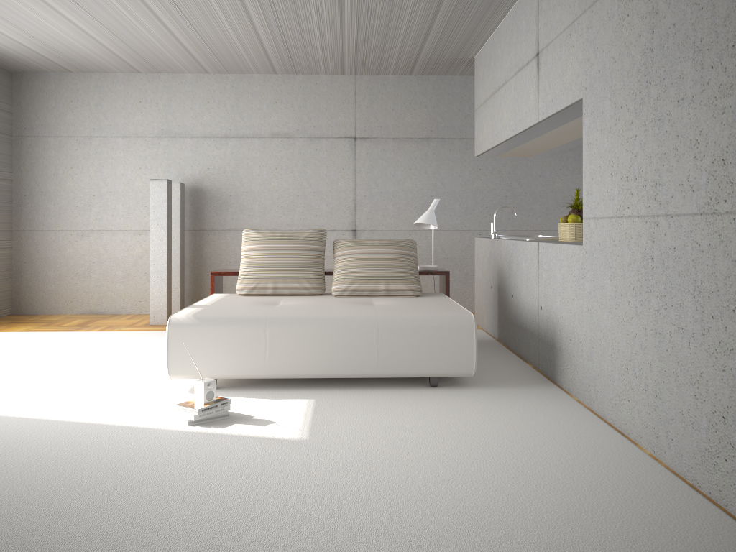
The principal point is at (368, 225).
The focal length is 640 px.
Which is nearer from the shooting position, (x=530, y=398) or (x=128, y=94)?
(x=530, y=398)

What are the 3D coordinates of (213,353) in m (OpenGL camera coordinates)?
(-1.06, -0.88, -4.35)

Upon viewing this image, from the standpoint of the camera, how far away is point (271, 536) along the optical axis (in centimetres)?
232

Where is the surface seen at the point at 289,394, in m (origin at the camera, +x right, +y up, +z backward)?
(-0.53, -1.14, -4.28)

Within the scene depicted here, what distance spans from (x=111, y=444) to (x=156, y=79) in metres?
6.02

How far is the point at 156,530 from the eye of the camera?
93.0 inches

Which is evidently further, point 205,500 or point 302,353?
point 302,353

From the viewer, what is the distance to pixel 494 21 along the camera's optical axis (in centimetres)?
620

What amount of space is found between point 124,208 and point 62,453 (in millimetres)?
5539

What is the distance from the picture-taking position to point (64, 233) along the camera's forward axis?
825cm

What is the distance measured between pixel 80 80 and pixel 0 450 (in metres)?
6.18

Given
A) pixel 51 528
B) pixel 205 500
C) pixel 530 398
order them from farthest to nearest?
1. pixel 530 398
2. pixel 205 500
3. pixel 51 528

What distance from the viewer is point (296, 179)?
8356 mm

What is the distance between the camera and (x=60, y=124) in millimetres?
8255

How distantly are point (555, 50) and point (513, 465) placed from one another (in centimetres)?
296

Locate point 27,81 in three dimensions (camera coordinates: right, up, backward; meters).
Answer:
(-4.42, 1.86, -8.25)

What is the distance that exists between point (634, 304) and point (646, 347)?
0.24 metres

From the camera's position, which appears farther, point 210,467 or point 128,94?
point 128,94

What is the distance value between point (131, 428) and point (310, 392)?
4.02 feet

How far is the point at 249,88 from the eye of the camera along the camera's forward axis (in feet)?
27.4

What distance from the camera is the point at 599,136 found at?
382 centimetres

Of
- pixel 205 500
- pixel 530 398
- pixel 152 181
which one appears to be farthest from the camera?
pixel 152 181

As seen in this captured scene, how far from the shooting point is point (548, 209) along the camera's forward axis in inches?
333
